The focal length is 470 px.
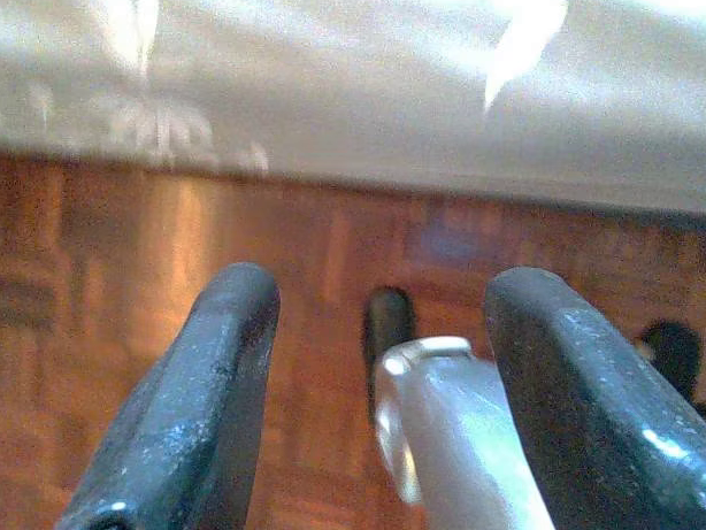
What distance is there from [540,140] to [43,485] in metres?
0.93

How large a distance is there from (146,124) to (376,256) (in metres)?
0.40

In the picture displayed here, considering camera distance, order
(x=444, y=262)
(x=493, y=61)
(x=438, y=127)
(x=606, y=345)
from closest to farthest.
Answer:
1. (x=606, y=345)
2. (x=493, y=61)
3. (x=438, y=127)
4. (x=444, y=262)

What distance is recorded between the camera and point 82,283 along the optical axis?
0.71 m

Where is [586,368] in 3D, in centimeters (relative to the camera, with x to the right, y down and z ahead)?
(3.3, 1.5, 6.6)

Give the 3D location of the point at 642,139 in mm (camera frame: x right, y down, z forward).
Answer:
(153, -66, 243)

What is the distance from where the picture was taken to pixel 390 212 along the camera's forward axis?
0.66 meters

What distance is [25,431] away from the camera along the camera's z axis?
2.491 feet

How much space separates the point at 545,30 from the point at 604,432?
20.1cm

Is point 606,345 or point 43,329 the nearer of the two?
point 606,345

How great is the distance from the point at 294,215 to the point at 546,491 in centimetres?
61.2

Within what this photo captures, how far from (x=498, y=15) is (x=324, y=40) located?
8.2cm

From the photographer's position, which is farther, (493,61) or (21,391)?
(21,391)

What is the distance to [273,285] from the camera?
0.10m

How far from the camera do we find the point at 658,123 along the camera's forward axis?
22.8 centimetres

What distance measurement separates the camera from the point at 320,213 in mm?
666

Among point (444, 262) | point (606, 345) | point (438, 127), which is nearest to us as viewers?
point (606, 345)

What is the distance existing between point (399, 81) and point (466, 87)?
0.113 ft

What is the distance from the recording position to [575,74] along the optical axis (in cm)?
21.6

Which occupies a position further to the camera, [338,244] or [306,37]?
[338,244]

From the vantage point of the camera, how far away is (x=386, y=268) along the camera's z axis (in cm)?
67.6

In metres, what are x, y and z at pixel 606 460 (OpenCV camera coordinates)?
(0.033, 0.026, 0.061)

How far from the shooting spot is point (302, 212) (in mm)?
667
